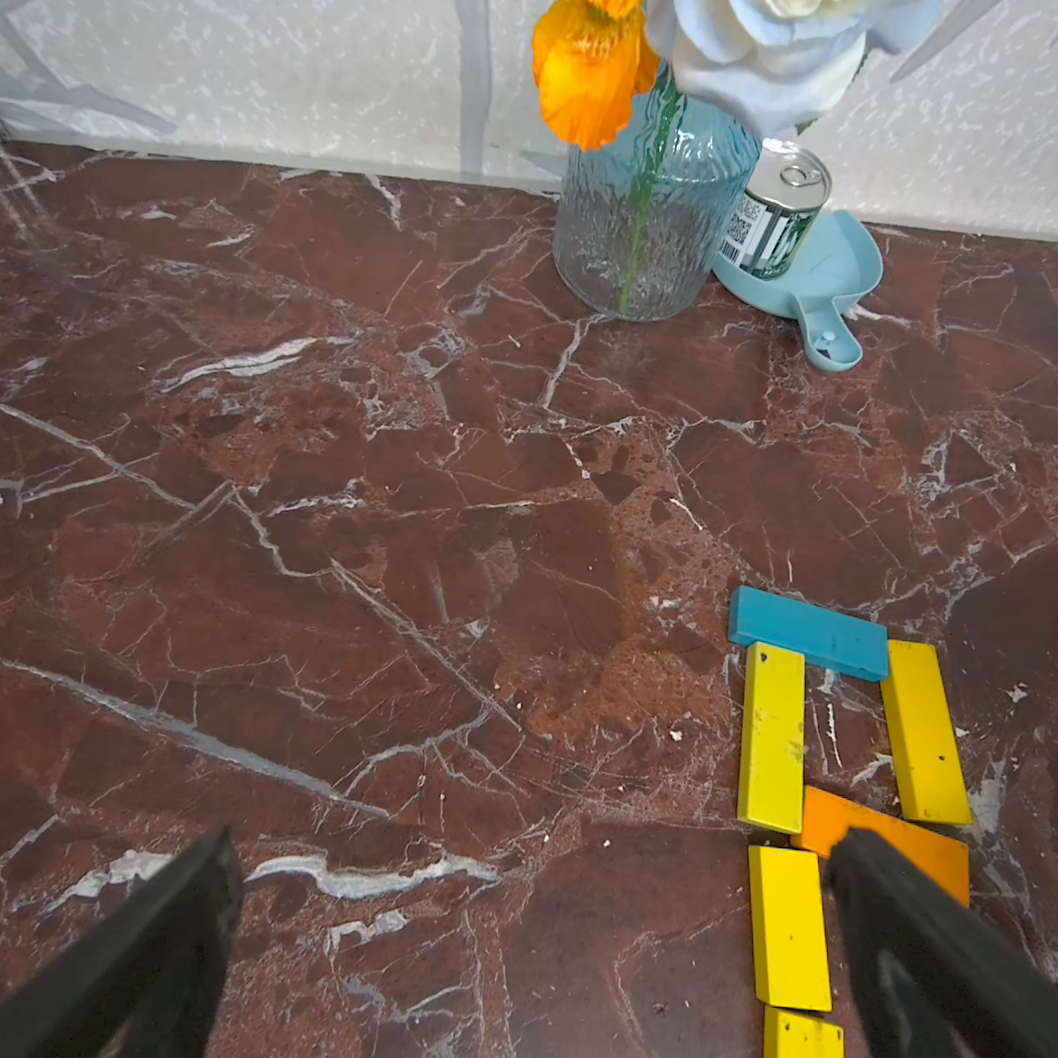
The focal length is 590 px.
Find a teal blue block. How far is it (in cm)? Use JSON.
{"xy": [836, 641], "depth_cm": 34.5}
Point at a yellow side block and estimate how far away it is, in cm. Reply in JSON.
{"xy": [771, 743], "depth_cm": 31.6}
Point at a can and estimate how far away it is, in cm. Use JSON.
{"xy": [789, 189], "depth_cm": 43.8}
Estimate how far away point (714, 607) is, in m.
0.36
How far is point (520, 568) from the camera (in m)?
0.36
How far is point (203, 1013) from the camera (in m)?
0.09
